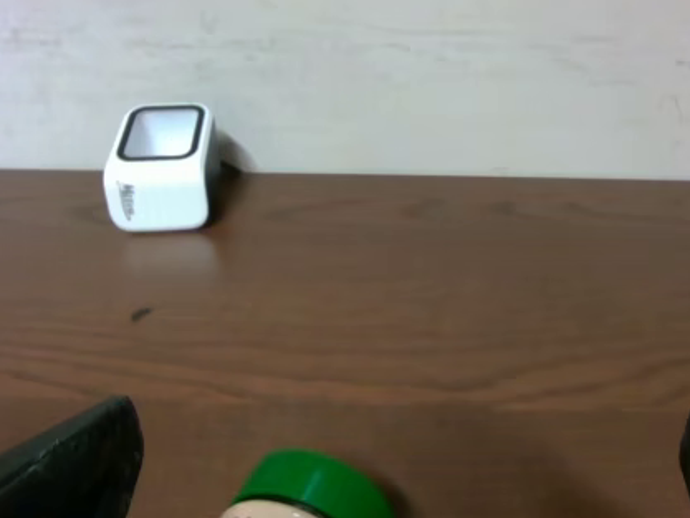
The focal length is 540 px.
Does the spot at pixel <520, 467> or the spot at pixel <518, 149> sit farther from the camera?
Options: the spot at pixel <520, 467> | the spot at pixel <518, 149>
the spot at pixel <518, 149>
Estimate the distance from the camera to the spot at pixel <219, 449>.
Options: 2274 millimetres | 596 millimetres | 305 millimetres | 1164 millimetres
305 millimetres
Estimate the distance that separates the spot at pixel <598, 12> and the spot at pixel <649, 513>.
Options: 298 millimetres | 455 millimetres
455 millimetres
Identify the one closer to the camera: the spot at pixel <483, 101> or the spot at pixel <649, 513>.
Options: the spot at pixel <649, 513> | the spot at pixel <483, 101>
the spot at pixel <649, 513>
